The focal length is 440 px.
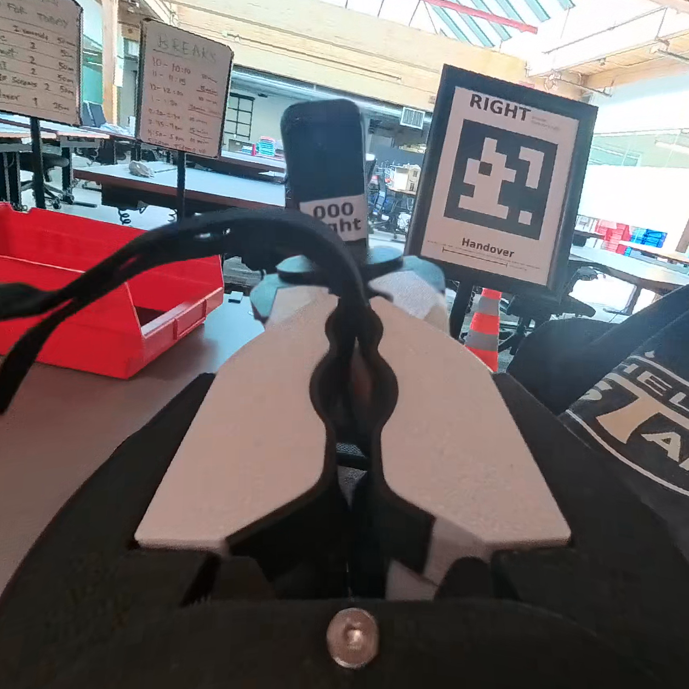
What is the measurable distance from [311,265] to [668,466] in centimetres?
23.7

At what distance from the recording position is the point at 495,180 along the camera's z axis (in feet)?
2.117

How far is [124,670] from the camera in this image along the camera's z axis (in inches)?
1.91

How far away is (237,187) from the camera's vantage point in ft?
6.840

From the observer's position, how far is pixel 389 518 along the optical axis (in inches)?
2.81

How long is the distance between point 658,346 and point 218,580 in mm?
341

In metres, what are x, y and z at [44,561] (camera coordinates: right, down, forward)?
(-0.041, 0.030, 0.063)

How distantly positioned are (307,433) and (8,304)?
0.319 ft

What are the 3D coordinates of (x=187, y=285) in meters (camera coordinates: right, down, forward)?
(-0.206, -0.079, 0.585)

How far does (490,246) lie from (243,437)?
63.3cm

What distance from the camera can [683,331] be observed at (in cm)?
29.7

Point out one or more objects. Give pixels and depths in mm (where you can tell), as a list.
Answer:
- black cable (171, 244)
- red bin (2, 263): 377 mm

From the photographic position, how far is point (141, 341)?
0.402 metres

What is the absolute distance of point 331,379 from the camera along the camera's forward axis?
10.1 centimetres

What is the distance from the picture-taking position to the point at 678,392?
278 millimetres
